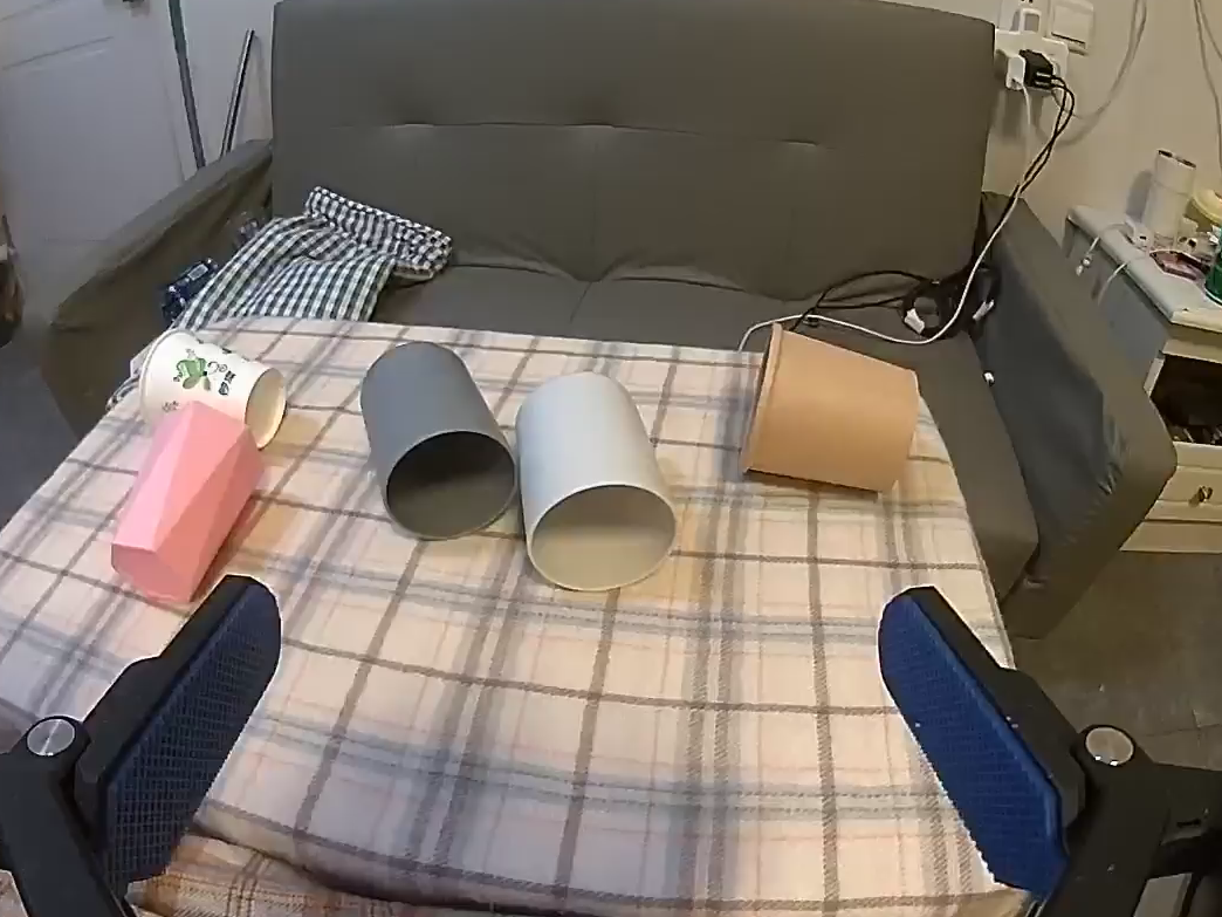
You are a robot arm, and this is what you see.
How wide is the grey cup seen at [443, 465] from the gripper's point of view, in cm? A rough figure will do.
7 centimeters.
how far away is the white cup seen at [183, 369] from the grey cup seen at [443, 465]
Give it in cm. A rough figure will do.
17 centimeters.
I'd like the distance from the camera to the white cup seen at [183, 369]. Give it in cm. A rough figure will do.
39 centimeters.
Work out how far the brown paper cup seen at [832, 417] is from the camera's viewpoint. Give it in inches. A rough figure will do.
14 inches.
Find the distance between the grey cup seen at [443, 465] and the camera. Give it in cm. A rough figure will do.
40 centimeters.
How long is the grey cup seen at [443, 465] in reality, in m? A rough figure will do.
0.11 meters.
